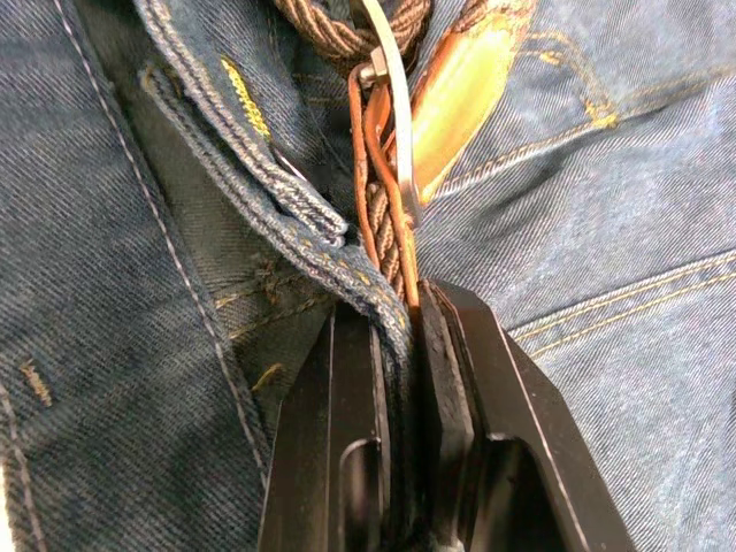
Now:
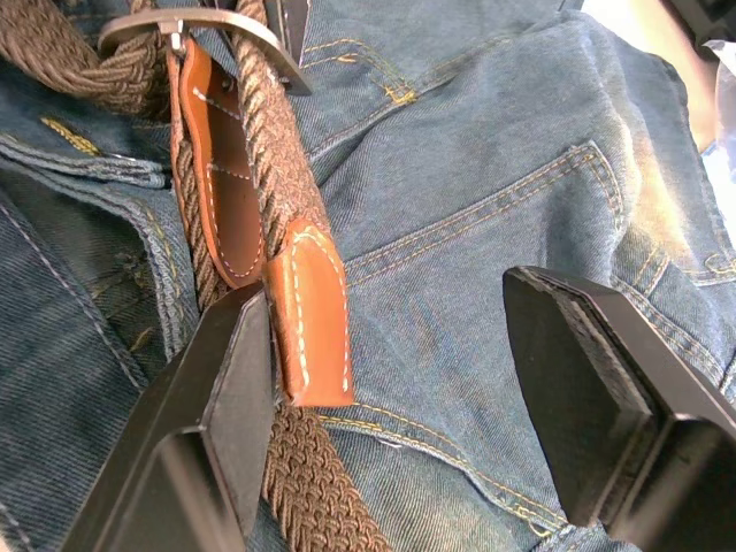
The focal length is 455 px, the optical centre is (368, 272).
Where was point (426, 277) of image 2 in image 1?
[604, 360]
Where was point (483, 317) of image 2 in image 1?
[665, 424]
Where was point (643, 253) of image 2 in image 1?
out of view
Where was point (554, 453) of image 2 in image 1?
on the gripper
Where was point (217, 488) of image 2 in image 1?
on the gripper
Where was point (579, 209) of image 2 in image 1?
out of view
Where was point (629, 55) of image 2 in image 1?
out of view
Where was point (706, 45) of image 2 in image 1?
out of view
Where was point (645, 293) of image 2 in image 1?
out of view
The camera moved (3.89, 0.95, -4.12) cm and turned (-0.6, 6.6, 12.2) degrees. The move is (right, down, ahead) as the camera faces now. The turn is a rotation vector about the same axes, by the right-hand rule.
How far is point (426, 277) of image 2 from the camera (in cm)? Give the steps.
Same point in image 1: (604, 360)
Lens distortion: small
Corrected for the turn = (604, 360) rotated by (0.6, -6.6, -12.2) degrees = (553, 307)
Disparity in x = 553 - 426 = 127 px
Pixels from centre = 553 - 368 = 185 px
Depth = (focal length · move right - pixels from centre · move ahead) / disparity = (455 · 3.89 - 185 · (-4.12)) / 127 = (1769.95 - (-762.2)) / 127 = 2532.15 / 127 = 19.9 cm
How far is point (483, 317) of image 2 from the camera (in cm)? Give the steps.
Same point in image 1: (665, 424)
Lens distortion: small
Corrected for the turn = (665, 424) rotated by (0.6, -6.6, -12.2) degrees = (617, 353)
Disparity in x = 617 - 483 = 134 px
Pixels from centre = 617 - 368 = 249 px
Depth = (focal length · move right - pixels from centre · move ahead) / disparity = (455 · 3.89 - 249 · (-4.12)) / 134 = (1769.95 - (-1025.88)) / 134 = 2795.83 / 134 = 20.9 cm
